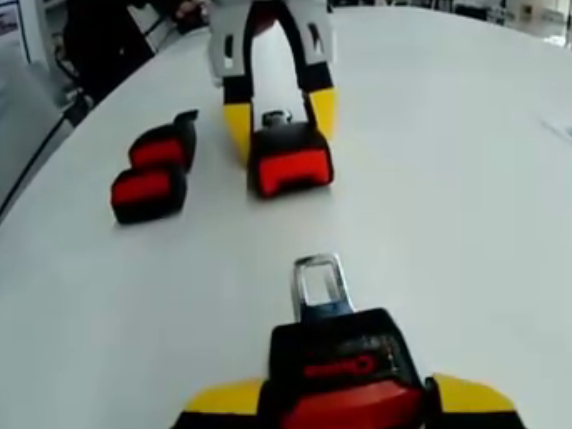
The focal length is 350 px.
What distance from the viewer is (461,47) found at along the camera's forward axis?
1.907ft

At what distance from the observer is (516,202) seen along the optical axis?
0.624 ft

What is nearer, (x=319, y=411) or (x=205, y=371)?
(x=319, y=411)

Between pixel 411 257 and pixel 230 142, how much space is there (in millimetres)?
197

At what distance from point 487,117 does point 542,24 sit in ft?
20.287

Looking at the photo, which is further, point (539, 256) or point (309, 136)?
point (309, 136)

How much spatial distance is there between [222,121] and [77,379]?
0.926 feet

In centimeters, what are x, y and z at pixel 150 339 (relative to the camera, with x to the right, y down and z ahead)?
(-6.5, 5.7, 15.1)

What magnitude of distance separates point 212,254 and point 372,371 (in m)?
0.118

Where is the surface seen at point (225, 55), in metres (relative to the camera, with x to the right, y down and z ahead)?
(-0.046, -0.114, 0.235)

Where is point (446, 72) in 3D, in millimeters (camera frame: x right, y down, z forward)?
(217, -203, 429)

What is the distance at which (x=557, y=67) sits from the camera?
48.0 centimetres

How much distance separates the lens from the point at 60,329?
16.1 cm

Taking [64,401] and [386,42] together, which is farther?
[386,42]

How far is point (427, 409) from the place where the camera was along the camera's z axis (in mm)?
89

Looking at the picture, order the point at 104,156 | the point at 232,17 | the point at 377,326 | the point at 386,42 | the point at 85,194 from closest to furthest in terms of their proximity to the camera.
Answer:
the point at 377,326, the point at 232,17, the point at 85,194, the point at 104,156, the point at 386,42

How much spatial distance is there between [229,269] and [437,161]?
6.56 inches

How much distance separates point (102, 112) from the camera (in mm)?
496

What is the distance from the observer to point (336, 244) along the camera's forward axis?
0.608 ft

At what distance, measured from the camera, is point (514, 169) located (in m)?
0.221

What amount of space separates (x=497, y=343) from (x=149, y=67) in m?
0.862

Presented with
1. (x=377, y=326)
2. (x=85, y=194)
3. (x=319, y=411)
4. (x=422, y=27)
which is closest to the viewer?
(x=319, y=411)

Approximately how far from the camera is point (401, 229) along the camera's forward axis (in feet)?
0.614
